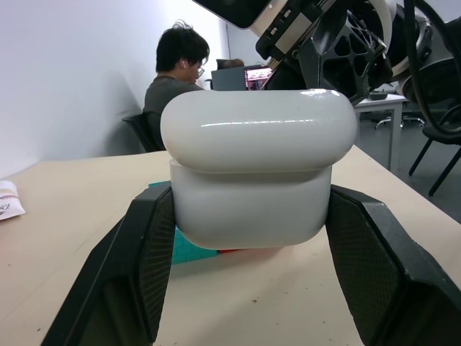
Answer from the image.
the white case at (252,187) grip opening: 5.0 centimeters
